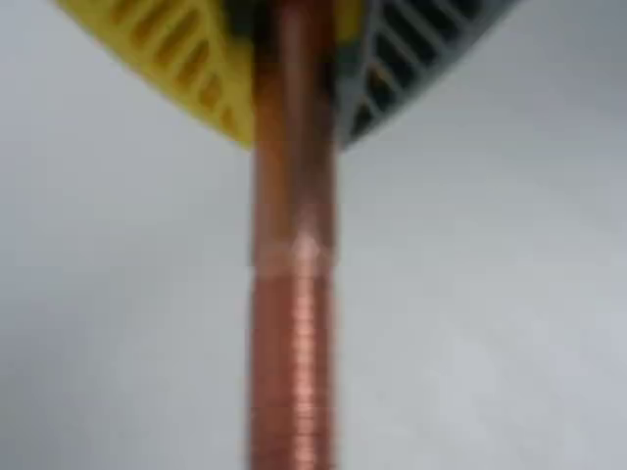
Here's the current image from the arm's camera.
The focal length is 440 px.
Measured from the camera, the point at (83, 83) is 203 mm away.
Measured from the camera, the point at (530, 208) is 244 mm away.
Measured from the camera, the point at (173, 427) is 255 mm away.
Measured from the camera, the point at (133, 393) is 247 mm away.
